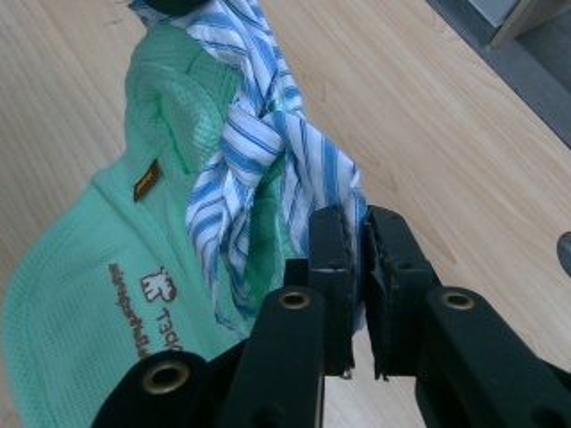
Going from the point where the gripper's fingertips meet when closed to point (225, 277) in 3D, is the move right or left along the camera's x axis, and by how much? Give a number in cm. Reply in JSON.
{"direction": "left", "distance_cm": 3.5}

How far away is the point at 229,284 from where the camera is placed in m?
0.108

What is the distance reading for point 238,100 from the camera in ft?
0.352

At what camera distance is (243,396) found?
1.96 inches

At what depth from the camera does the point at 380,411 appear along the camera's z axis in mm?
234

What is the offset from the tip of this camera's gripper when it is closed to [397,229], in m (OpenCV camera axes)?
(0.007, -0.003, -0.024)

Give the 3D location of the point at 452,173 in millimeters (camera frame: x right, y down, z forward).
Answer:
(141, -34, 315)

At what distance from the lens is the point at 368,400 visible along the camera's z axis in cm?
23.5

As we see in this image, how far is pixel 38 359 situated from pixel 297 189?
0.674 ft

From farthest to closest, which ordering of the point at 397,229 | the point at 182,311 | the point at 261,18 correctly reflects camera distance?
the point at 182,311 > the point at 261,18 > the point at 397,229

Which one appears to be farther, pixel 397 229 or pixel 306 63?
pixel 306 63

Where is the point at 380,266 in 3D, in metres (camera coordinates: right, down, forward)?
(0.020, 0.011, 0.079)

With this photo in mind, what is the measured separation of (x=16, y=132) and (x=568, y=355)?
1.375 feet

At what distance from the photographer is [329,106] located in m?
0.328

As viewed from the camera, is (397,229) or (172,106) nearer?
(397,229)

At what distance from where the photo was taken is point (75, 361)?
0.738ft

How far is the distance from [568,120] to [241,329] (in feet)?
4.584

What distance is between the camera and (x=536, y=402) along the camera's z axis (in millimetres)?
45

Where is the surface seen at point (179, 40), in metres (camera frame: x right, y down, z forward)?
(-0.034, -0.056, 0.128)

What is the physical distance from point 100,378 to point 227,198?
0.176 metres

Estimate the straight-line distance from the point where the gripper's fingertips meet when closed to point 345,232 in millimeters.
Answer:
26

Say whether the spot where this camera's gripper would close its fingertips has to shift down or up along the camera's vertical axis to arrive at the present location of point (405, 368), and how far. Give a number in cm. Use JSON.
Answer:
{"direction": "down", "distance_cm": 2.5}

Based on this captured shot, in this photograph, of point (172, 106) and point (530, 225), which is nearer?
point (172, 106)

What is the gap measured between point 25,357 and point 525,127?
421 millimetres

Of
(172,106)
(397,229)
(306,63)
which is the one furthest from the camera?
(306,63)

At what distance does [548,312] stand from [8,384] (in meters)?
0.349

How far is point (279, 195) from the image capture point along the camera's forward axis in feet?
0.345
